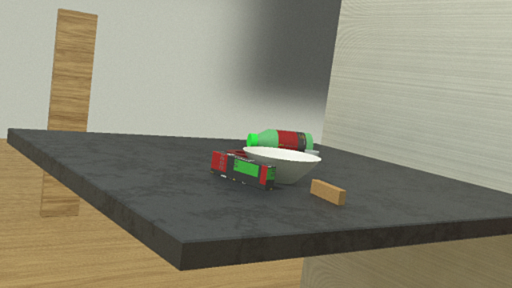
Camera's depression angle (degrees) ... 7
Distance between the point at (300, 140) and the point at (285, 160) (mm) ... 335
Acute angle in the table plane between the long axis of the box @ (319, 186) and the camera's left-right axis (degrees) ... 63
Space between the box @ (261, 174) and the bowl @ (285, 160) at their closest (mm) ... 10
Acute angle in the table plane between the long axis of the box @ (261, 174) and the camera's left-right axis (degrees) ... 45
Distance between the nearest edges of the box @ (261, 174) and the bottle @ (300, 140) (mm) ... 252
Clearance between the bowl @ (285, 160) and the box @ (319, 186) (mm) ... 31
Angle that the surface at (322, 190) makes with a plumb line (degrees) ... 0
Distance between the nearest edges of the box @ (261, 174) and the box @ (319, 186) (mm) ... 57
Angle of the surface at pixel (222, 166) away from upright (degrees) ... 0
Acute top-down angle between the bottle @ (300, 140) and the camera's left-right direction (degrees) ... 19
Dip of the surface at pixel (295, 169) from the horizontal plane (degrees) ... 50
